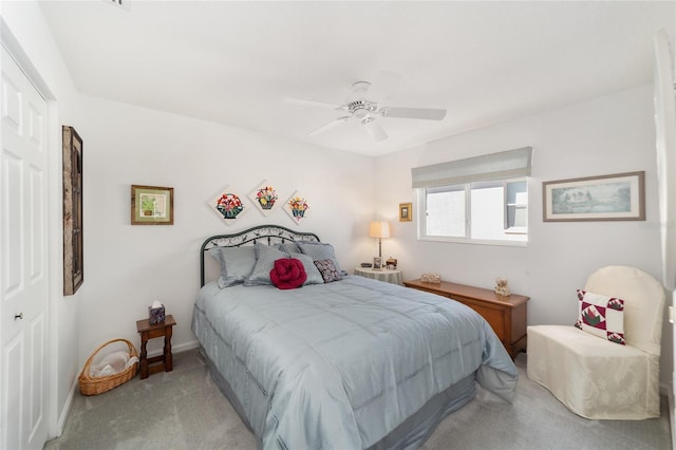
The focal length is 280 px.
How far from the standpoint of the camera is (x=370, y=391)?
1474 mm

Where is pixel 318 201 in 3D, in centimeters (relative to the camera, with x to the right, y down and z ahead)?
(-29, -35, 420)

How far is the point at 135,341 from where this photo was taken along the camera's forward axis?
285cm

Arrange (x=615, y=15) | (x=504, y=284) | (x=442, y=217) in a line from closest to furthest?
(x=615, y=15), (x=504, y=284), (x=442, y=217)

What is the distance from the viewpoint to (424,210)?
4219 millimetres

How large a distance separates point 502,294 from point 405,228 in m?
1.65

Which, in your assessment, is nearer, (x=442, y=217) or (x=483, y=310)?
(x=483, y=310)

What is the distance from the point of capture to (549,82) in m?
2.39

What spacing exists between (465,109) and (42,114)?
3349mm

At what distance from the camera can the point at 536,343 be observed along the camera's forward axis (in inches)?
97.2

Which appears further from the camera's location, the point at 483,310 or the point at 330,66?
the point at 483,310

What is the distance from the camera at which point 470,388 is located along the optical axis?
2.23 meters

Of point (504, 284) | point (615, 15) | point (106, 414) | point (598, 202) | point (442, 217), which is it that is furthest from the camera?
point (442, 217)

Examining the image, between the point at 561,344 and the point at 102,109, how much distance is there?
448 cm

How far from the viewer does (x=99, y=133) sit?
105 inches

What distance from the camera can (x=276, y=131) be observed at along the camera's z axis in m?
3.58

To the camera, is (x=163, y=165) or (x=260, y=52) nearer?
(x=260, y=52)

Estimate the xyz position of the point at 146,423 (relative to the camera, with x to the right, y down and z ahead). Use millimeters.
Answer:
(-1317, 1360, 1956)

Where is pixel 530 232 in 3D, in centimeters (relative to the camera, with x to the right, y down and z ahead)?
(209, 9, 309)

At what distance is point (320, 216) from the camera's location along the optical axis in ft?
13.8

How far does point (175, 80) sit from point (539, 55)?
9.10 ft

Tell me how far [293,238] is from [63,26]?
275 centimetres

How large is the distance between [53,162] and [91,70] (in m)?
0.88
